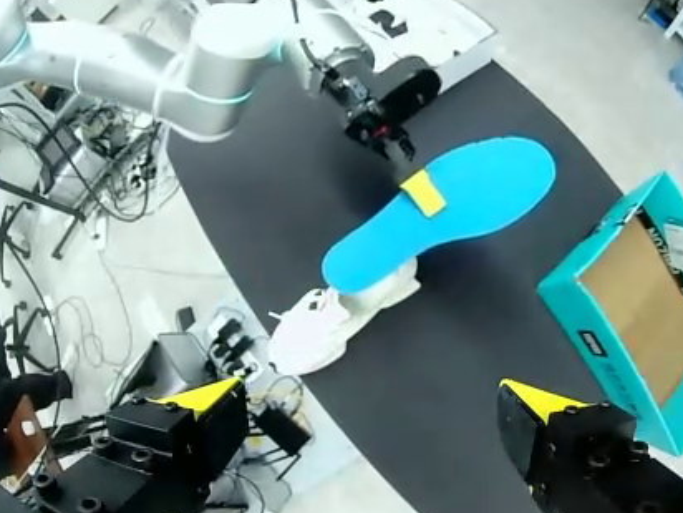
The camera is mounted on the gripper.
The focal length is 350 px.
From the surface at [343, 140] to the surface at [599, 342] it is 23 inches.
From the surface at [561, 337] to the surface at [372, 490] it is 43 inches.
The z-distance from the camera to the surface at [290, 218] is 25 inches.
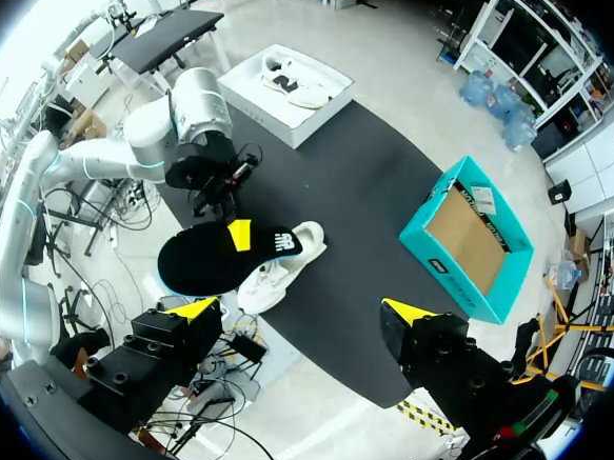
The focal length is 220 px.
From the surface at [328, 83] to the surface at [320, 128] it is 7 inches.
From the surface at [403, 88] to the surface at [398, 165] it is 62 inches.
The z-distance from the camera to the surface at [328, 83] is 25 inches.
